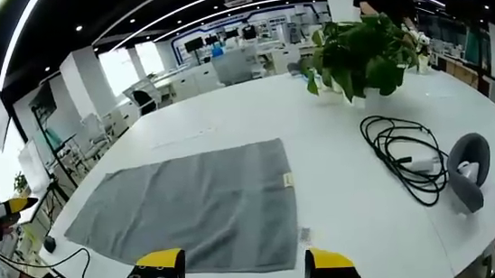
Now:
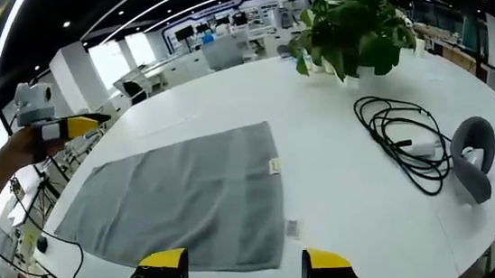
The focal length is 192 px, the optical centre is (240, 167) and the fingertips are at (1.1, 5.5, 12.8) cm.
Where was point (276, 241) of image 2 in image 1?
[291, 246]
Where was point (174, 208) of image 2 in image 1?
[194, 215]
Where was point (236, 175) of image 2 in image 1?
[253, 187]
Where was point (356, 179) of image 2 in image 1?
[361, 192]
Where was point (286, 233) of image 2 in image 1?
[300, 239]
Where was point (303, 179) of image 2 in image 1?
[314, 191]
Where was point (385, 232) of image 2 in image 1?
[386, 239]
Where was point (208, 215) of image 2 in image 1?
[227, 223]
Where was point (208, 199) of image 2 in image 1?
[227, 208]
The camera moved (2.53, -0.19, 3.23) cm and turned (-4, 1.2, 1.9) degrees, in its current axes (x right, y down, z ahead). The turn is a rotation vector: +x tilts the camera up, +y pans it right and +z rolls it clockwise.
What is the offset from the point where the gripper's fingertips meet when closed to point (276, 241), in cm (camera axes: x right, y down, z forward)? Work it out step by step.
Same point in image 1: (291, 246)
Lens distortion: too large to triangulate
Depth ≈ 24.0 cm
Right of the camera ≈ 4.8 cm
Down from the camera ≈ 9.9 cm
Offset = (right, down, depth) - fingertips = (4.8, 9.9, 24.0) - (1.1, 5.5, 12.8) = (3.7, 4.4, 11.2) cm
Between the fingers? no
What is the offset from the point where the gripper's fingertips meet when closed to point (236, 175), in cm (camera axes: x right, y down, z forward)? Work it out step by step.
Same point in image 1: (253, 187)
Lens distortion: too large to triangulate
Depth ≈ 35.3 cm
Right of the camera = (x - centre x) × depth / focal length = (236 - 240) × 35.3 / 192 = -0.7 cm
Down from the camera = (y - centre y) × depth / focal length = (175 - 167) × 35.3 / 192 = 1.5 cm
Offset = (right, down, depth) - fingertips = (-0.7, 1.5, 35.3) - (1.1, 5.5, 12.8) = (-1.8, -4.0, 22.5) cm
Between the fingers? no
